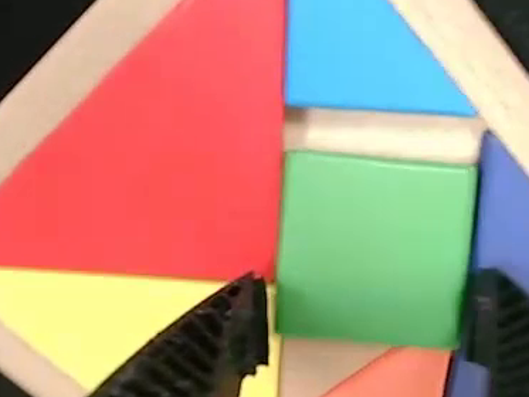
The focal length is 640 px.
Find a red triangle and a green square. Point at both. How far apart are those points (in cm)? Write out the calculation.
Red triangle: pixel (146, 149), depth ≈ 12.3 cm
Green square: pixel (373, 250), depth ≈ 12.9 cm
Gap across the image ≈ 4.8 cm
Depth gap = 12.9 - 12.3 = 0.6 cm
Total distance = √(gap across the image² + depth gap²) = √(4.8² + 0.6²) = 4.8 cm
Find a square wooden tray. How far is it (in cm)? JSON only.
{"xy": [3, 183], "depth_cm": 12.6}
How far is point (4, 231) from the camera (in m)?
0.129
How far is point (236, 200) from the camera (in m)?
0.127
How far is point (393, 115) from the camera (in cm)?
12.3
